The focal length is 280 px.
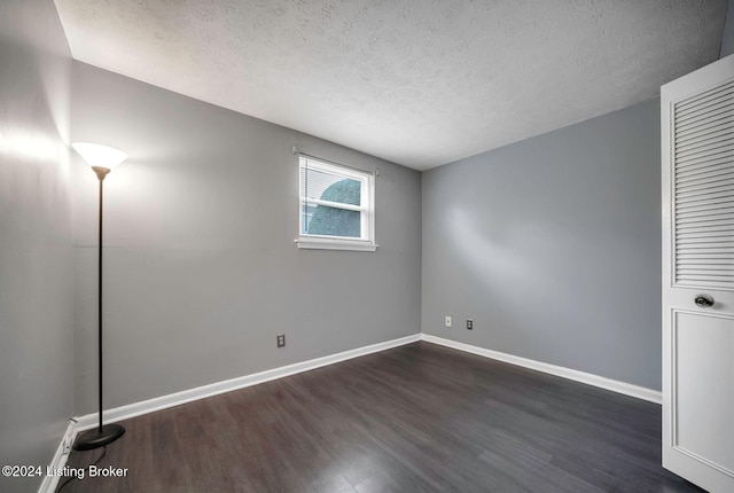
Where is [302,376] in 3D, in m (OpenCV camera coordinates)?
(-0.63, 1.27, 2.73)

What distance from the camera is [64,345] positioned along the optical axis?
1660mm

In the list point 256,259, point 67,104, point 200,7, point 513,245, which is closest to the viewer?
point 200,7

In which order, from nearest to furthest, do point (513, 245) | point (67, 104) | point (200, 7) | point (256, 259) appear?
1. point (200, 7)
2. point (67, 104)
3. point (256, 259)
4. point (513, 245)

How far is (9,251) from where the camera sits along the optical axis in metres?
1.02

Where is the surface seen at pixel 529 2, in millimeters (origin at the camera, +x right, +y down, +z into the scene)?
(844, -1267, 1454)

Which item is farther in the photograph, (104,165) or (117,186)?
(117,186)

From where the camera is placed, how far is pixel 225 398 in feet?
7.51

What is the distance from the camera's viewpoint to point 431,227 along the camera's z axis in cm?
402

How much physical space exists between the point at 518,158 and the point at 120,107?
3.66 m

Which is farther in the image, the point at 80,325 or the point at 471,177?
the point at 471,177

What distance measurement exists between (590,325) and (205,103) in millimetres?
3992

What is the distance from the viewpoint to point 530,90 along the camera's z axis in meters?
2.20

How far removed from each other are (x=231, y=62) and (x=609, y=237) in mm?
3400

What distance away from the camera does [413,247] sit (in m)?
4.05

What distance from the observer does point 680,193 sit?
1.49 meters

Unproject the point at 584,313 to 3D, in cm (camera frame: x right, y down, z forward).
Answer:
(207, 64, 266)

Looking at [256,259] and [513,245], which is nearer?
[256,259]

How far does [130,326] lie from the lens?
2008mm

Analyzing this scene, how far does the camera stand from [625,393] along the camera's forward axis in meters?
2.39

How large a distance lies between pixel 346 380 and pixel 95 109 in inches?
113

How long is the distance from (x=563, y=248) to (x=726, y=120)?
161 cm

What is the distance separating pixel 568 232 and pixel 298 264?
8.95 ft
